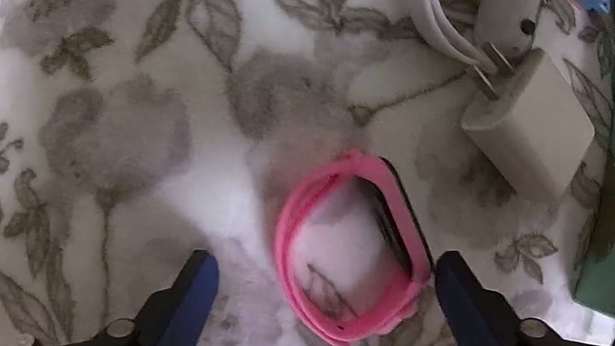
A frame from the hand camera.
Suppose the pink smartwatch and the white adapter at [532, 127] trade spots. Would the pink smartwatch then be the one farther right in the image? yes
After applying np.flipud to the image, which would appear higher, the pink smartwatch or the white adapter? the pink smartwatch
Which of the white adapter or the pink smartwatch would a right-to-left scan of the image pass over second? the pink smartwatch
In top-left-origin pixel coordinates, would checking whether the y of the pink smartwatch exceeds the y of the white adapter return true? yes
